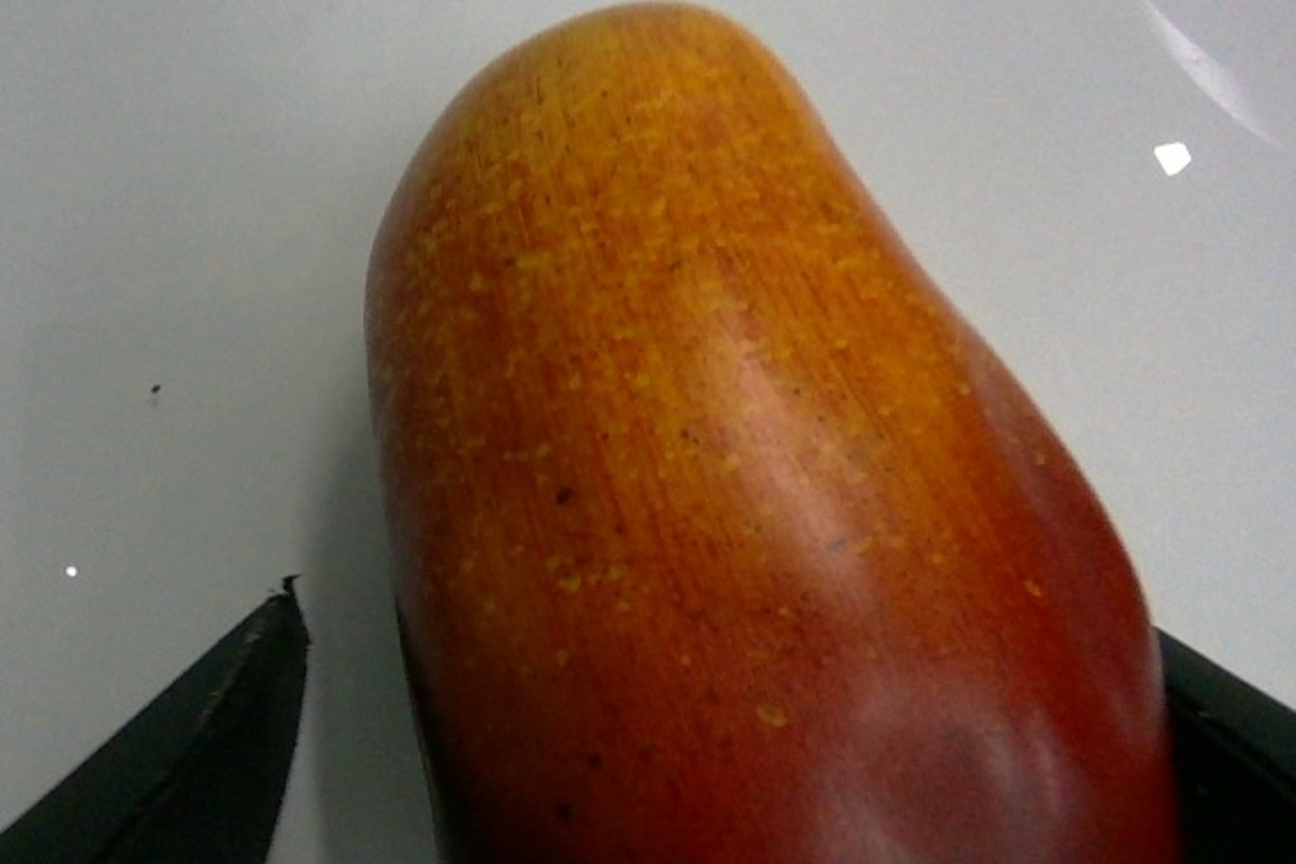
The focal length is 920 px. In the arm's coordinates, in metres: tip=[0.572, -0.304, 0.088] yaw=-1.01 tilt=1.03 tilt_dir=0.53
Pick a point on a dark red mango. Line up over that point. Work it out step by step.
Dark red mango: pixel (748, 552)
Where the gripper would land: (667, 617)
Error right in the image ≈ 0.000 m
Error up in the image ≈ -0.007 m (as if seen from straight overhead; perspective puts the point's pixel above the landing spot)
Image right, in the arm's axes = (cos(yaw), sin(yaw)) = (cos(-1.01), sin(-1.01)) = (0.532, -0.847)
Image up, in the arm's axes = (-sin(yaw), cos(yaw)) = (0.847, 0.532)
Move = error right * image right + error up * image up = 0.000 * (0.532, -0.847) + (-0.007) * (0.847, 0.532) = (-0.006, -0.004) m
Goal = tip + move = (0.572, -0.304) + (-0.006, -0.004) = (0.566, -0.308) m
Length of the move = sqrt((-0.006)^2 + (-0.004)^2) = 0.007 m
Lined up before the move (within 0.02 m)? 0.007 < 0.02, so yes
